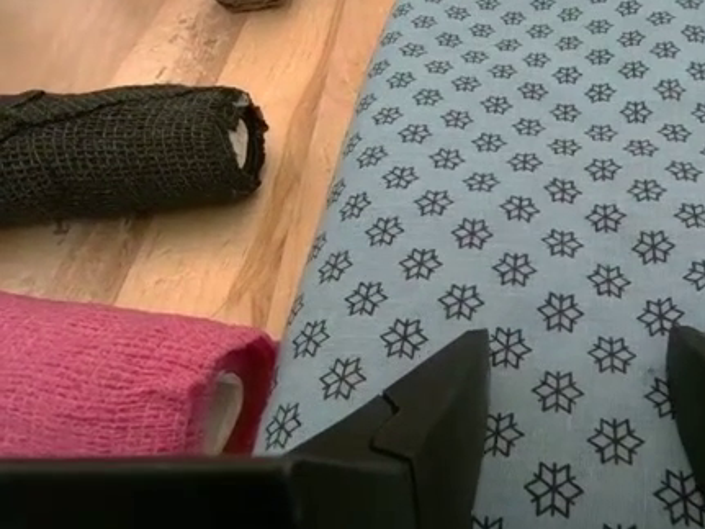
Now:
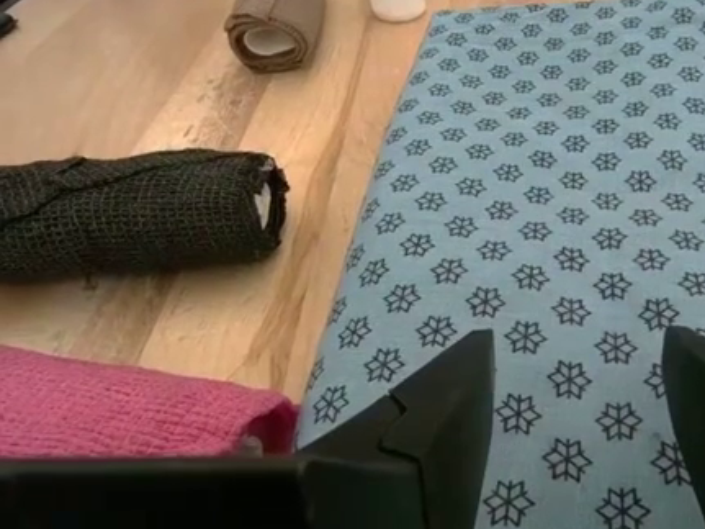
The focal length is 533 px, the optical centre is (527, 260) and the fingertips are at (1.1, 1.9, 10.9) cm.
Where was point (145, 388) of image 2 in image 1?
[114, 324]
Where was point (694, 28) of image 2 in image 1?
out of view
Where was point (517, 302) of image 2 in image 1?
[506, 234]
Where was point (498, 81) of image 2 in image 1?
[485, 12]
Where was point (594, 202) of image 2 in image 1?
[587, 133]
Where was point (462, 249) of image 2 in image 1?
[447, 181]
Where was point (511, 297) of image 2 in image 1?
[499, 229]
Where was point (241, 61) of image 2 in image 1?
out of view
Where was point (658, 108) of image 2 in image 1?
[655, 37]
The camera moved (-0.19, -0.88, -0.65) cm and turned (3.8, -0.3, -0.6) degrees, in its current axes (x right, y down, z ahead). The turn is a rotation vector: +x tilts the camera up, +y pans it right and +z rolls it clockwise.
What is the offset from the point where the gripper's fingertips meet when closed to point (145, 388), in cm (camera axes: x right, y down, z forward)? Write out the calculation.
Match in image 1: (114, 324)
Lens distortion: small
With the camera's turn undone = (114, 324) rotated by (-3.8, 0.3, 0.6) degrees = (114, 356)
Shift in y = 356 - 388 = -32 px
Pixels from centre = 356 - 260 = 96 px
Depth = (focal length * move down - pixels from centre * move ahead) / shift = (533 * (-0.88) - 96 * (-0.65)) / (-32) = (-469.04 - (-62.4)) / (-32) = -406.64 / (-32) = 12.7 cm
Right of the camera = (x - centre x) * depth / focal length = (145 - 527) * 12.7 / 533 = -9.1 cm
Down from the camera = (y - centre y) * depth / focal length = (388 - 260) * 12.7 / 533 = 3.0 cm
From the fingertips = (right, down, depth) - fingertips = (-9.1, 3.0, 12.7) - (1.1, 1.9, 10.9) = (-10.2, 1.1, 1.8) cm
Would the fingertips close on that exact spot? no
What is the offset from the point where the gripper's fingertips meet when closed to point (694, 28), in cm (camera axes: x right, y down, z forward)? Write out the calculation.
Match in image 1: out of view, so can't triangulate
Depth: about 21.2 cm
Right of the camera = (x - centre x) * depth / focal length = (694 - 527) * 21.2 / 533 = 6.6 cm
Down from the camera = (y - centre y) * depth / focal length = (28 - 260) * 21.2 / 533 = -9.2 cm
From the fingertips = (right, down, depth) - fingertips = (6.6, -9.2, 21.2) - (1.1, 1.9, 10.9) = (5.5, -11.1, 10.3) cm
Would the fingertips close on that exact spot? no
